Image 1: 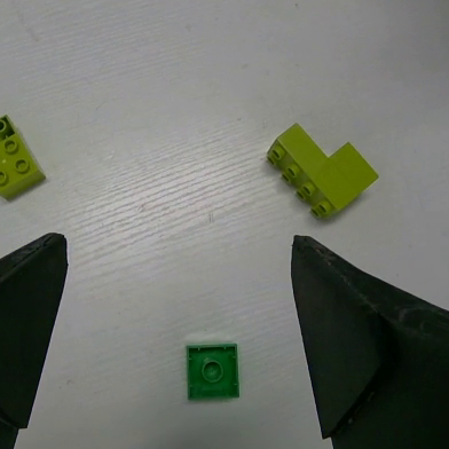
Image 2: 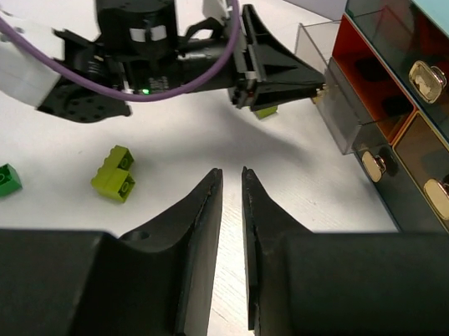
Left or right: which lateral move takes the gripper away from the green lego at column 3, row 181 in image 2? Right.
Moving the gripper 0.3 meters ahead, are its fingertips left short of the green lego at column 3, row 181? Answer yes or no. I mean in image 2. No.
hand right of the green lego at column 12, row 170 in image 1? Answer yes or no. Yes.
